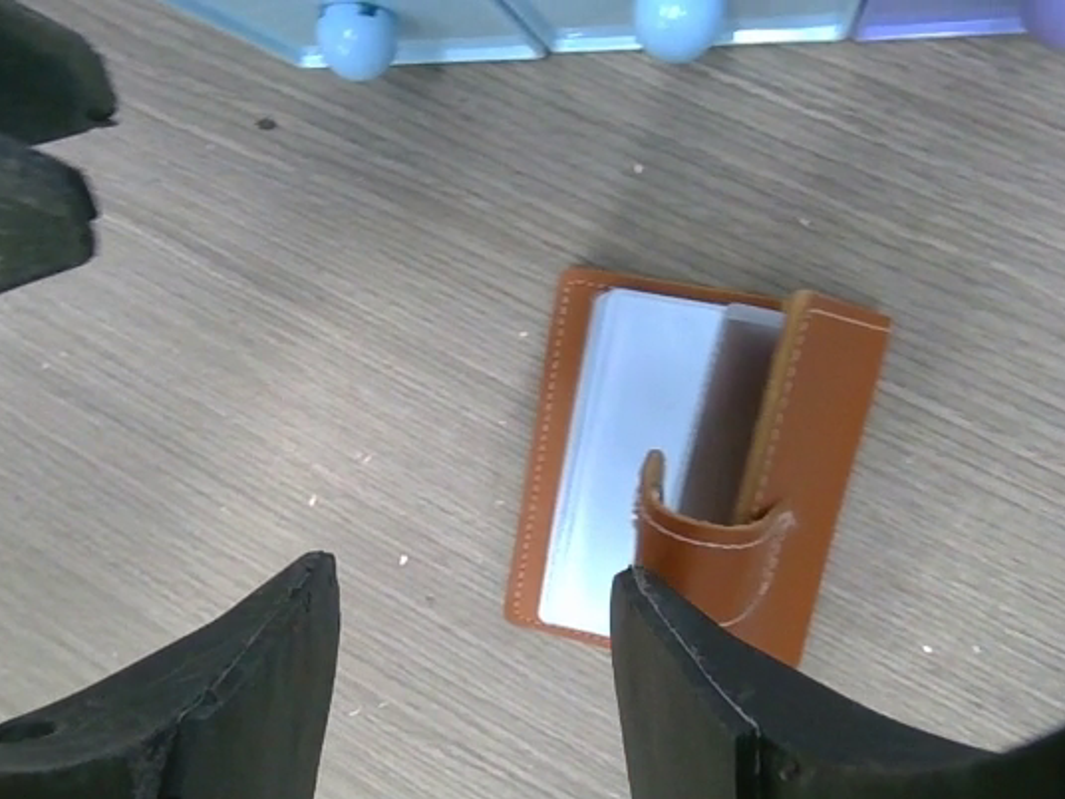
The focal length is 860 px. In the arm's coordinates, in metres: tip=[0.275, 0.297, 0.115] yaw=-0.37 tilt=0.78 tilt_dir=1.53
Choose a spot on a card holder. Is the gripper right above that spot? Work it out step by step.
Card holder: at (698, 412)
Where the gripper would land: (581, 493)
Gap right in the picture ≈ 0.031 m
Gap up in the picture ≈ 0.024 m
Picture right, in the arm's axes = (cos(yaw), sin(yaw)) = (cos(-0.37), sin(-0.37)) = (0.932, -0.362)
Picture up, in the arm's axes = (-sin(yaw), cos(yaw)) = (0.362, 0.932)
Move = gap right × picture right + gap up × picture up = 0.031 × (0.932, -0.362) + 0.024 × (0.362, 0.932) = (0.038, 0.011) m
New position = tip + move = (0.275, 0.297) + (0.038, 0.011) = (0.313, 0.308) m
Distance to move = √(0.038² + 0.011²) = 0.040 m
Lined up (within 0.02 m)? 0.040 ≥ 0.02, so no
